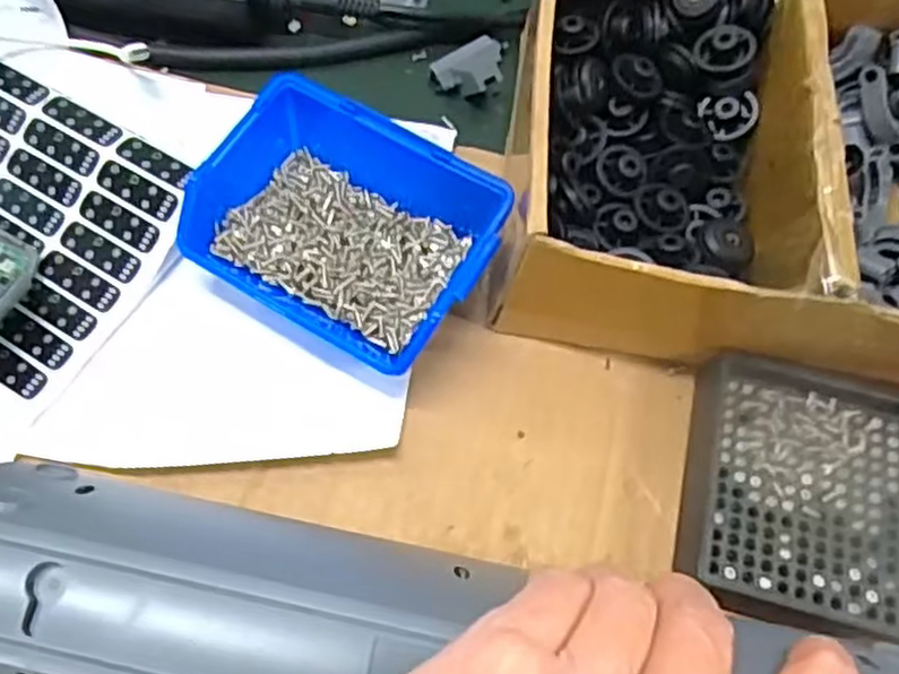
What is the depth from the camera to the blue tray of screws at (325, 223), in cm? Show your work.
Edge pixels: (218, 147), (472, 292)
True size across the view ~ 11.5 cm
Apparent size = sqrt((472 - 218)**2 + (292 - 147)**2) = 292 px
Focal length ~ 800 px
Depth = focal length * true size / apparent size = 800 * 11.5 / 292 = 31.5 cm
